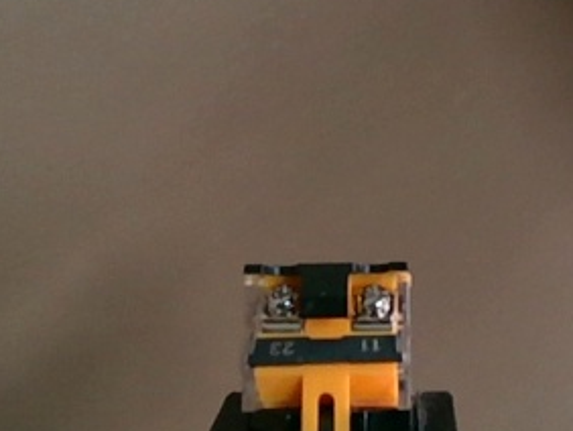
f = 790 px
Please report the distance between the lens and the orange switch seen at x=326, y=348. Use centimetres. 13.9 centimetres
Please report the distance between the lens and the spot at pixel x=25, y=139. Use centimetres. 29.5 centimetres
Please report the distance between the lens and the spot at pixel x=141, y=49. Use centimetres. 30.3 centimetres
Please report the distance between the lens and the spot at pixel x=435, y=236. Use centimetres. 37.1 centimetres
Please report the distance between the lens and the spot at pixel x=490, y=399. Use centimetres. 40.4 centimetres
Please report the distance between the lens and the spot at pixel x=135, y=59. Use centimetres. 30.2 centimetres
